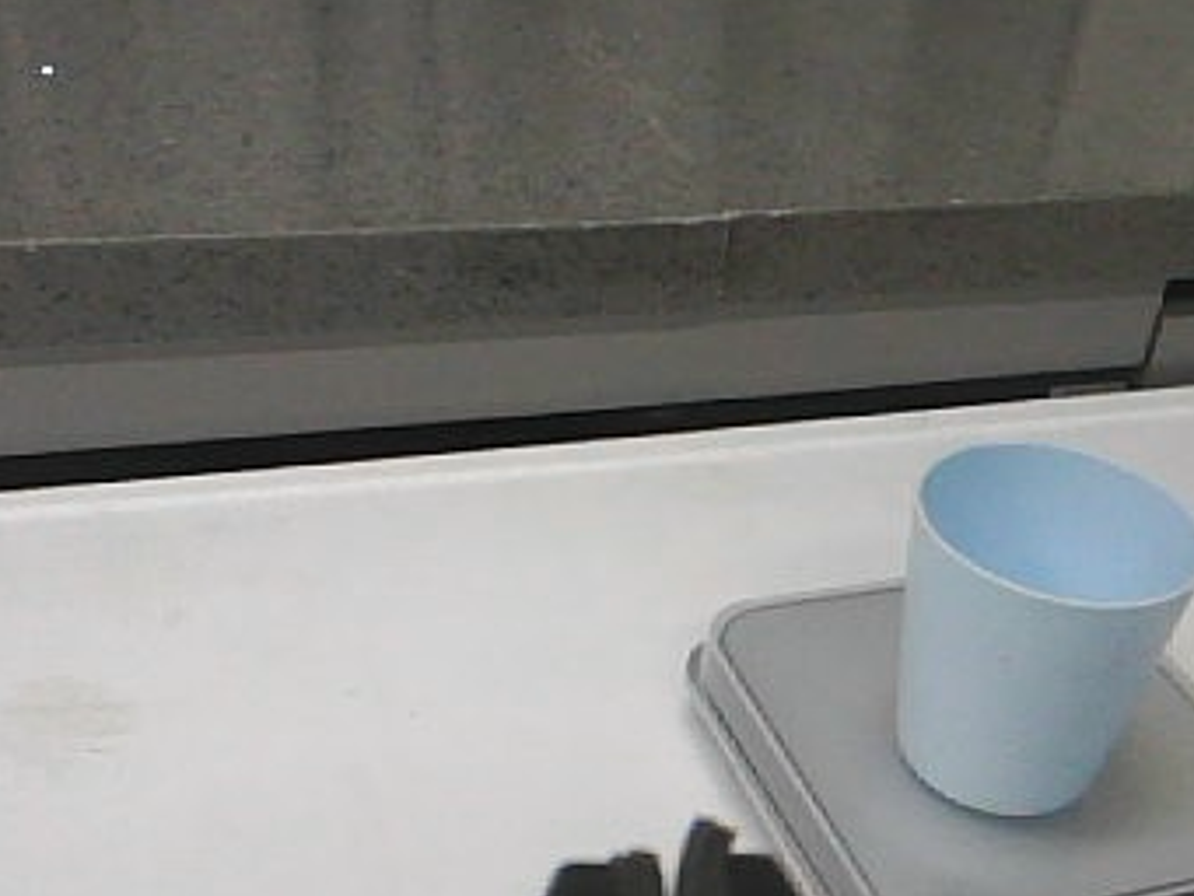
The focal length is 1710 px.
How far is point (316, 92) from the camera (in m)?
0.692
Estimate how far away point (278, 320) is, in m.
0.601
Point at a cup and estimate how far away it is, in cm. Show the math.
Location: (1055, 565)
Endpoints: (952, 800), (1090, 455)
Size in the image = sqrt((1090 - 952)^2 + (800 - 455)^2) = 372 px
True size: about 10.1 cm
Depth = focal length * true size / size in the image = 1710 * 10.1 / 372 = 46.4 cm
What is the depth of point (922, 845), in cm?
46.0
